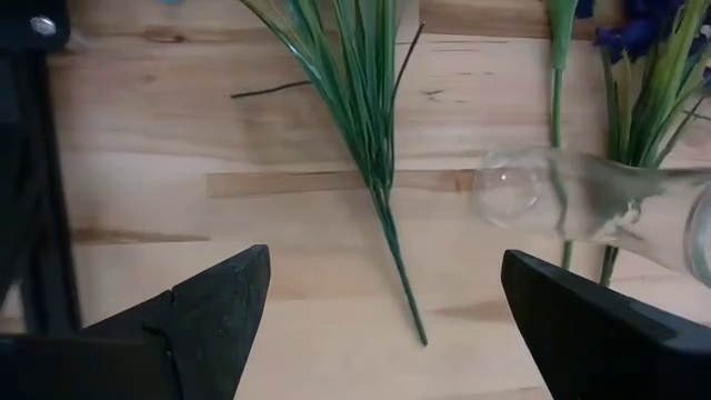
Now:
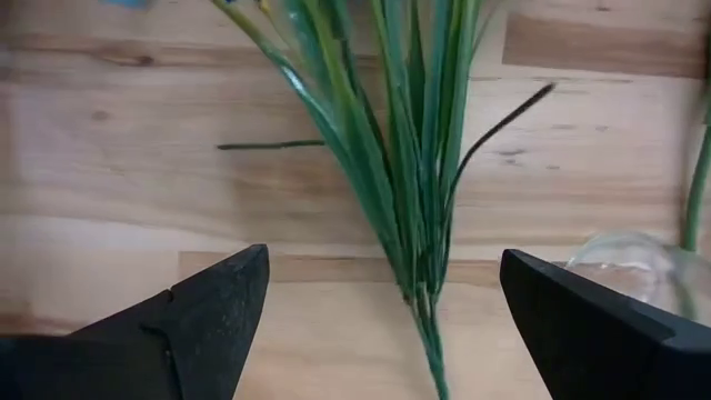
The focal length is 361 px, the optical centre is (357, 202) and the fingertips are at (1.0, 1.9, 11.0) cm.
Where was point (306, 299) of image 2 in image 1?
[298, 205]
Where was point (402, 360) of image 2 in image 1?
[371, 248]
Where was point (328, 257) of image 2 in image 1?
[312, 172]
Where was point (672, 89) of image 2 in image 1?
[533, 46]
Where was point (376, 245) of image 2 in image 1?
[346, 161]
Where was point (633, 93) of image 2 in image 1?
[509, 50]
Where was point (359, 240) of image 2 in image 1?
[334, 158]
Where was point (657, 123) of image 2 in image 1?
[525, 70]
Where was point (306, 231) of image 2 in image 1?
[295, 154]
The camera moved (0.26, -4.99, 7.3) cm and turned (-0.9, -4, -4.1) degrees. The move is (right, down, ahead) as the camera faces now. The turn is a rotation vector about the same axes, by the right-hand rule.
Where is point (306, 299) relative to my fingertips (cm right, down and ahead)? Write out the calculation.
In image 1: (298, 205)
Lens distortion: small
Without the rotation = (298, 205) rotated by (0.9, 4, 4.1) degrees = (324, 196)
Shift in y = 196 − 299 = -103 px
Pixels from centre = 196 − 202 = -6 px
Depth = (focal length × move down − pixels from centre × move ahead) / shift = (361 × (-4.99) − (-6) × 7.3) / (-103) = (-1801.39 − (-43.8)) / (-103) = -1757.59 / (-103) = 17.1 cm
Right of the camera = (x − centre x) × depth / focal length = (306 − 357) × 17.1 / 361 = -2.4 cm
Down from the camera = (y − centre y) × depth / focal length = (299 − 202) × 17.1 / 361 = 4.6 cm
From the fingertips = (right, down, depth) − fingertips = (-2.4, 4.6, 17.1) − (1.0, 1.9, 11.0) = (-3.4, 2.7, 6.1) cm
If I closed now, would that point be between the fingertips? no
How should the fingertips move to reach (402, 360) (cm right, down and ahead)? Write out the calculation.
In image 1: (371, 248)
Lens distortion: small
Without the rotation = (371, 248) rotated by (0.9, 4, 4.1) degrees = (393, 244)
Shift in y = 244 − 360 = -116 px
Pixels from centre = 244 − 202 = 42 px
Depth = (focal length × move down − pixels from centre × move ahead) / shift = (361 × (-4.99) − 42 × 7.3) / (-116) = (-1801.39 − 306.6) / (-116) = -2107.99 / (-116) = 18.2 cm
Right of the camera = (x − centre x) × depth / focal length = (402 − 357) × 18.2 / 361 = 2.3 cm
Down from the camera = (y − centre y) × depth / focal length = (360 − 202) × 18.2 / 361 = 8.0 cm
From the fingertips = (right, down, depth) − fingertips = (2.3, 8.0, 18.2) − (1.0, 1.9, 11.0) = (1.3, 6.1, 7.2) cm
If I closed now, would that point be between the fingertips? no
